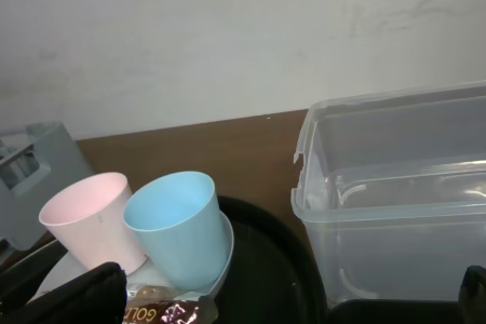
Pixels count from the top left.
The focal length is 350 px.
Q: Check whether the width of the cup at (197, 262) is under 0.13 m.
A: Yes.
